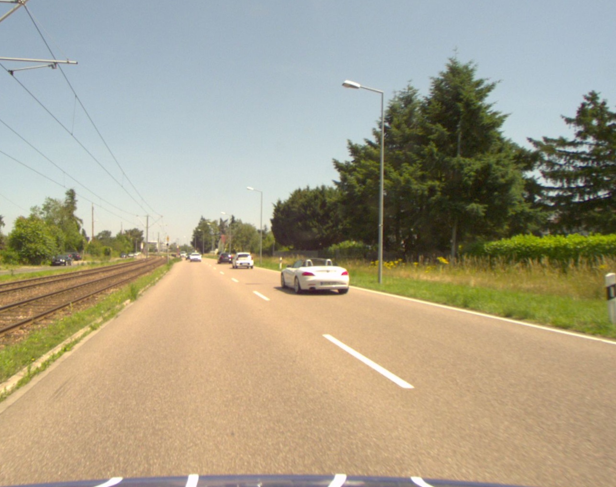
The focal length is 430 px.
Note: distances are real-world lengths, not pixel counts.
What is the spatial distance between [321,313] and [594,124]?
37423 mm

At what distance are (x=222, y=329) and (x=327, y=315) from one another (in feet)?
10.0

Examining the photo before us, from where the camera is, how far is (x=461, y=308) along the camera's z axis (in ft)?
41.8

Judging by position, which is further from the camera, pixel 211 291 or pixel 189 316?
pixel 211 291

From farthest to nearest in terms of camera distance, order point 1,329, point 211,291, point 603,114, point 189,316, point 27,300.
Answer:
point 603,114
point 211,291
point 27,300
point 189,316
point 1,329

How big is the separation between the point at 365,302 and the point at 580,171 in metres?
34.2

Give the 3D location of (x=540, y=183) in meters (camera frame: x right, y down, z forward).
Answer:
(18.58, -4.95, 43.79)

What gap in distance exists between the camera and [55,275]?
26061 mm

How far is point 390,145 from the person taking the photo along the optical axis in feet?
136

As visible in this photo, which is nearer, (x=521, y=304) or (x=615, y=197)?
(x=521, y=304)

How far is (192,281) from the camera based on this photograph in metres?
23.6

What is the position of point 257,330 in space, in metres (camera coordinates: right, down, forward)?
(-1.08, 1.75, 8.74)

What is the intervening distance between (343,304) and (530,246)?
56.1 ft

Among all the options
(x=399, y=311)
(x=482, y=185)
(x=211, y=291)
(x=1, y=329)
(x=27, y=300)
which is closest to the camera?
(x=1, y=329)

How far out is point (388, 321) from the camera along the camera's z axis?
10.3 m

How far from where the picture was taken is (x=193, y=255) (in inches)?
2684

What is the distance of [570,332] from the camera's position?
9.56 metres

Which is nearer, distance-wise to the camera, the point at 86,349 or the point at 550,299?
the point at 86,349

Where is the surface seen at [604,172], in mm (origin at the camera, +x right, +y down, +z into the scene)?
(21487, -5302, 40802)

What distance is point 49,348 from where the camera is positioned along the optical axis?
259 inches

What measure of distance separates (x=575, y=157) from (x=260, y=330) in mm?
41157

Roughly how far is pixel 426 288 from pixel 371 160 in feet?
65.6

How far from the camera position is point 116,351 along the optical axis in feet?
22.1
